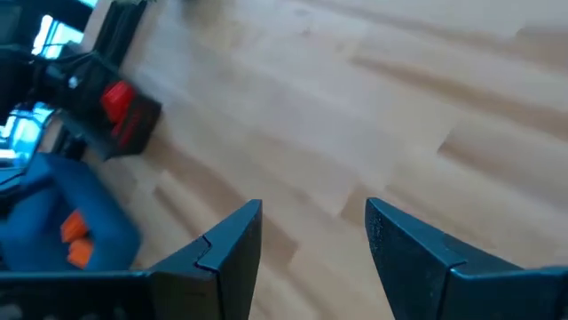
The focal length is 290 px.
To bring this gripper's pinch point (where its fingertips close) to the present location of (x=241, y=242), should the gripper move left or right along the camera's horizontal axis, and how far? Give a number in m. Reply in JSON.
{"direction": "left", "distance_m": 0.023}

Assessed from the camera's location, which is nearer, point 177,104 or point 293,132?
point 293,132

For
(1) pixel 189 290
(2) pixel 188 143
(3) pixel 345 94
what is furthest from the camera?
(2) pixel 188 143

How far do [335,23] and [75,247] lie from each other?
490mm

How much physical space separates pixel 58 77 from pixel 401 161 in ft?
1.75

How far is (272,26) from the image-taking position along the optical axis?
34.1 centimetres

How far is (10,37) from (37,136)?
24.8 cm

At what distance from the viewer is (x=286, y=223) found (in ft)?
0.97

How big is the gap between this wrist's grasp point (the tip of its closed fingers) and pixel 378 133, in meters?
0.17

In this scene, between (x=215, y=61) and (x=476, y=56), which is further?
(x=215, y=61)

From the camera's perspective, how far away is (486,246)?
210mm

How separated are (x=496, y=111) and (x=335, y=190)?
0.14 metres

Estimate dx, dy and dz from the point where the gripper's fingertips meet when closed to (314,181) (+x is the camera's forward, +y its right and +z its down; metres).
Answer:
(0.177, 0.014, 0.003)

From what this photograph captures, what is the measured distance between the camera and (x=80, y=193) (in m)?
0.41

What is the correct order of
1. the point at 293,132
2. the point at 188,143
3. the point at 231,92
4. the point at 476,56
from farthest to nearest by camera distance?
the point at 188,143
the point at 231,92
the point at 293,132
the point at 476,56

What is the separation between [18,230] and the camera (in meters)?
0.50

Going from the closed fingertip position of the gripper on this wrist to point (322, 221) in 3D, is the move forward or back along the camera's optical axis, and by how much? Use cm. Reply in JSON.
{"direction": "forward", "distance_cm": 16.7}

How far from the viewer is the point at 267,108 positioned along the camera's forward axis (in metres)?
0.33

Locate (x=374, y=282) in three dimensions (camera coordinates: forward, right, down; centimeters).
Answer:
(24.6, 7.3, 10.4)

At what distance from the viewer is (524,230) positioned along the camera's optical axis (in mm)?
201

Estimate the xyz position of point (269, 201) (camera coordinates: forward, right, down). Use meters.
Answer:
(0.309, -0.021, 0.044)

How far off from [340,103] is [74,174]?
436 millimetres

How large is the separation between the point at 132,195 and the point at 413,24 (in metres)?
0.43

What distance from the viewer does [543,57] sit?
209 millimetres

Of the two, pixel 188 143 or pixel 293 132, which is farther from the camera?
pixel 188 143

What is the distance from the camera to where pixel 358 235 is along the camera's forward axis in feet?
0.84

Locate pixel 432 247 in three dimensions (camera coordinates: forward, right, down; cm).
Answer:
(6.7, 3.4, 2.1)
